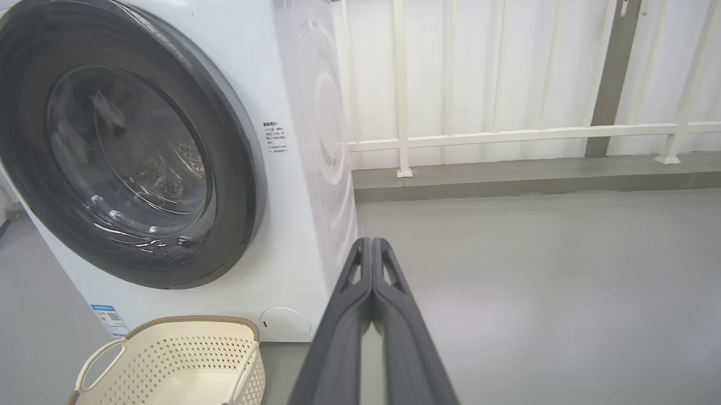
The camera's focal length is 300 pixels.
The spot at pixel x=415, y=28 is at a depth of 41.1 inches.
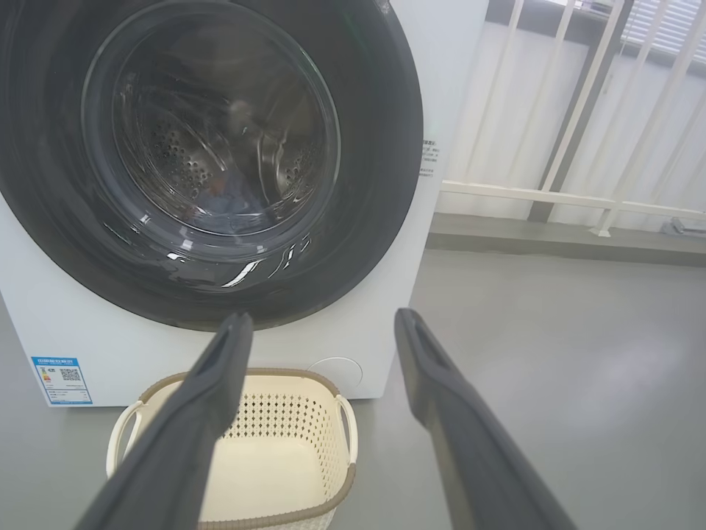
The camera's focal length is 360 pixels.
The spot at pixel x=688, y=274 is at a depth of 59.3 inches.
